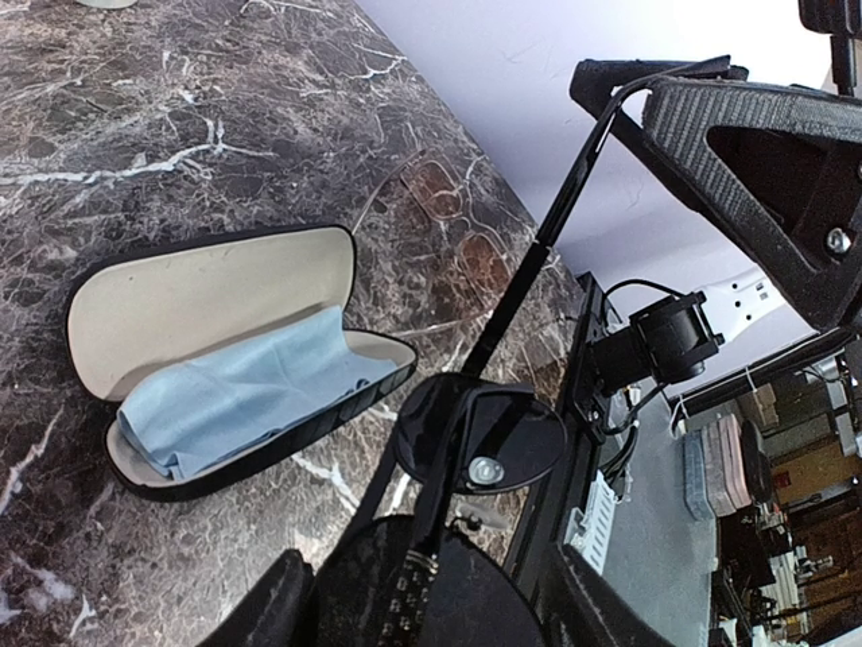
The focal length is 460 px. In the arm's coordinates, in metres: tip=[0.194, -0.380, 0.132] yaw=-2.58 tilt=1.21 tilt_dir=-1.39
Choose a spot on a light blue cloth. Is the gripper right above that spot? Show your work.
Light blue cloth: pixel (202, 410)
Where the gripper would land: (430, 570)
Offset right in the image ≈ -0.032 m
Offset up in the image ≈ 0.060 m
Image right, in the arm's axes = (cos(yaw), sin(yaw)) = (cos(-2.58), sin(-2.58)) = (-0.846, -0.533)
Image up, in the arm's axes = (-sin(yaw), cos(yaw)) = (0.533, -0.846)
Move = offset right × image right + offset up × image up = -0.032 × (-0.846, -0.533) + 0.060 × (0.533, -0.846) = (0.059, -0.034) m
Goal = tip + move = (0.194, -0.380) + (0.059, -0.034) = (0.253, -0.414) m
Distance to move = √(0.059² + (-0.034)²) = 0.068 m
Lined up (within 0.02 m)? 0.068 ≥ 0.02, so no
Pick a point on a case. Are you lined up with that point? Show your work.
Case: pixel (154, 309)
Where the gripper would land: (430, 570)
Offset right in the image ≈ -0.064 m
Offset up in the image ≈ 0.092 m
Image right, in the arm's axes = (cos(yaw), sin(yaw)) = (cos(-2.58), sin(-2.58)) = (-0.846, -0.533)
Image up, in the arm's axes = (-sin(yaw), cos(yaw)) = (0.533, -0.846)
Move = offset right × image right + offset up × image up = -0.064 × (-0.846, -0.533) + 0.092 × (0.533, -0.846) = (0.103, -0.044) m
Goal = tip + move = (0.194, -0.380) + (0.103, -0.044) = (0.297, -0.424) m
Distance to move = √(0.103² + (-0.044)²) = 0.112 m
Lined up (within 0.02 m)? 0.112 ≥ 0.02, so no
